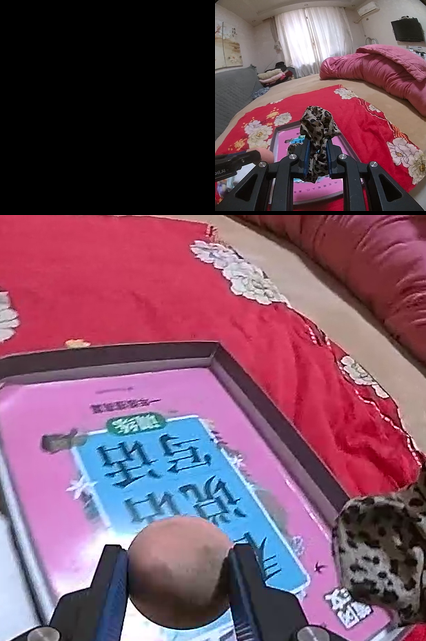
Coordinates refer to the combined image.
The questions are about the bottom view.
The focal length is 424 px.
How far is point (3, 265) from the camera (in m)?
0.463
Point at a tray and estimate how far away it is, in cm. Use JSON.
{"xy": [115, 358], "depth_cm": 35.7}
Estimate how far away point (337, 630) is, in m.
0.251
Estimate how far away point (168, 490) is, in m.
0.296
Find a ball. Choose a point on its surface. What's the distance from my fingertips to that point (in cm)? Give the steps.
Where the fingertips would meet: pixel (179, 557), depth ≈ 13.1 cm
Ball: pixel (177, 575), depth ≈ 11.5 cm
Ahead = object depth − fingertip depth = 11.5 − 13.1 = -1.6 cm
Right of the fingertips ≈ -0.1 cm
Down from the fingertips ≈ 0.1 cm
Straight-line distance = √(ahead² + right² + down²) = √((-1.6)² + (-0.1)² + 0.1²) = 1.6 cm
